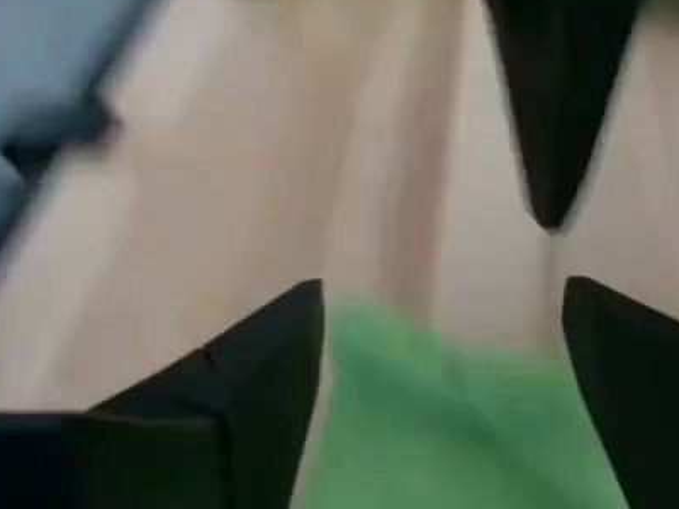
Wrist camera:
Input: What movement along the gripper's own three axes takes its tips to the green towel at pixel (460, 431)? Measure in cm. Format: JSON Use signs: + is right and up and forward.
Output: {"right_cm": 1.3, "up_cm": -7.8, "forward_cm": 4.9}
